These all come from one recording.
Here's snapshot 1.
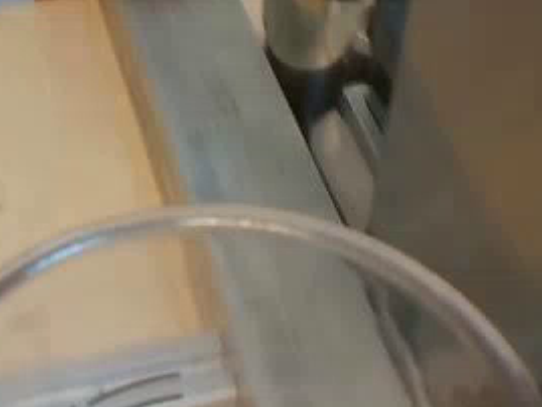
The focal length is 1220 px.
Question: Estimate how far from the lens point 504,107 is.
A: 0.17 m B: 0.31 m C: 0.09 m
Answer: B: 0.31 m

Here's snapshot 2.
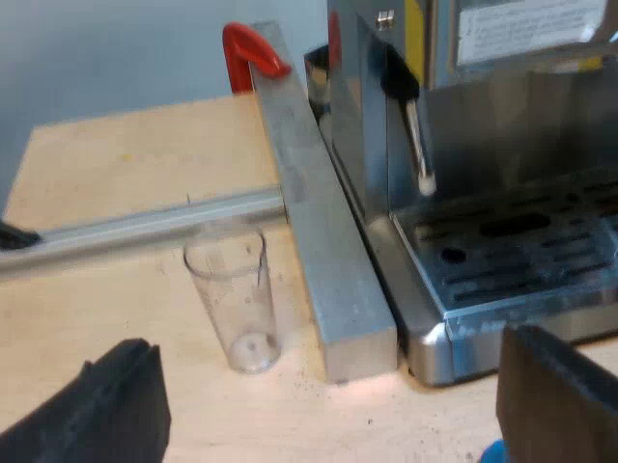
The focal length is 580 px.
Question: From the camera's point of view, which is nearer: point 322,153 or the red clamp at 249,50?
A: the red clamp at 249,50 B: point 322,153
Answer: B: point 322,153

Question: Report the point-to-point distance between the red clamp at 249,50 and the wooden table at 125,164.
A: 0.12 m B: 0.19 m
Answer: B: 0.19 m

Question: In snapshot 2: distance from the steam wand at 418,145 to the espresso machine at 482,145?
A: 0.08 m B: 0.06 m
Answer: B: 0.06 m

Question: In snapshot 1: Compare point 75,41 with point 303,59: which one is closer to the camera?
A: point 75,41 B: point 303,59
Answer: B: point 303,59

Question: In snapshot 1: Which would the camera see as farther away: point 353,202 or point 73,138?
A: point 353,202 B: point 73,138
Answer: B: point 73,138

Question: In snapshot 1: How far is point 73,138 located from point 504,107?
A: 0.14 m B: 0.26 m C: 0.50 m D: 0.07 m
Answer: B: 0.26 m

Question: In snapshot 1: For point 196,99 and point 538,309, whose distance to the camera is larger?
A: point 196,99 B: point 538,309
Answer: A: point 196,99

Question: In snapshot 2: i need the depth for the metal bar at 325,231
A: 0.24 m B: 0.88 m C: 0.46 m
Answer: C: 0.46 m

